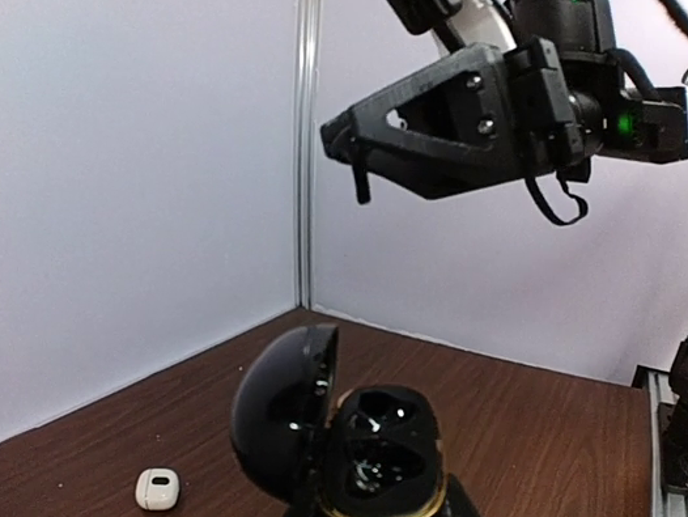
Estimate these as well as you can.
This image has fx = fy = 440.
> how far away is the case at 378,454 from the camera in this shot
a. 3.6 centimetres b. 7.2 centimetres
b
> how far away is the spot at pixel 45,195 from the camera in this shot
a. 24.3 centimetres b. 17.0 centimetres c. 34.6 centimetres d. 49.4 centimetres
d
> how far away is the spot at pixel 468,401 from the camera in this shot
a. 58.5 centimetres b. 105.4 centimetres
a
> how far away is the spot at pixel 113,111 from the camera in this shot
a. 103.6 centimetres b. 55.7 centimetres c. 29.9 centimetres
b
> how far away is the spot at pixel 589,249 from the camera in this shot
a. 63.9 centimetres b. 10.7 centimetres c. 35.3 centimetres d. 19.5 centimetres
a
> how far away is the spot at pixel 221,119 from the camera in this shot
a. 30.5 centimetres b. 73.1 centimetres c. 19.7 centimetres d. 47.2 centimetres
b
